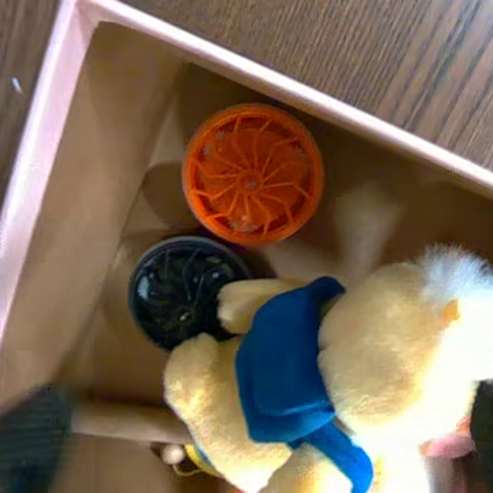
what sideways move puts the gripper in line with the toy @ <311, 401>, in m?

right by 0.012 m

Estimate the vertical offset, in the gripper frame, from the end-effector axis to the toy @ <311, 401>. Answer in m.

down by 0.023 m

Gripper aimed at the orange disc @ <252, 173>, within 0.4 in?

no

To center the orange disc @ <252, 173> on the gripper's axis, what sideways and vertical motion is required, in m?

left by 0.007 m, up by 0.024 m

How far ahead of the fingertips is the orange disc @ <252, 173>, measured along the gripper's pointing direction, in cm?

9.2 cm

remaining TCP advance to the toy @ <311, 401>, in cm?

2.3 cm

